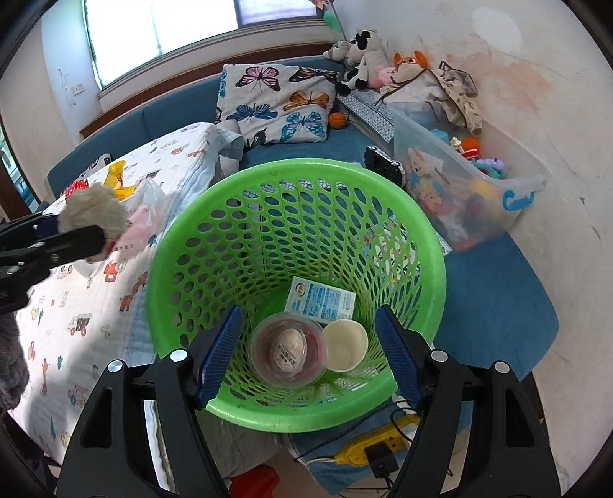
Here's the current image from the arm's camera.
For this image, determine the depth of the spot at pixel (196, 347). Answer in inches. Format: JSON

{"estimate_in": 3.1}

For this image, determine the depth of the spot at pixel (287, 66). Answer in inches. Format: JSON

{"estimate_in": 35.8}

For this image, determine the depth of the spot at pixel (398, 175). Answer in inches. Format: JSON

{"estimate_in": 25.4}

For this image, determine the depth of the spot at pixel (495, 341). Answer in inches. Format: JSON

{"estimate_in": 14.1}

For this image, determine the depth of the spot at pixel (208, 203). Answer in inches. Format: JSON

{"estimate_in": 9.8}

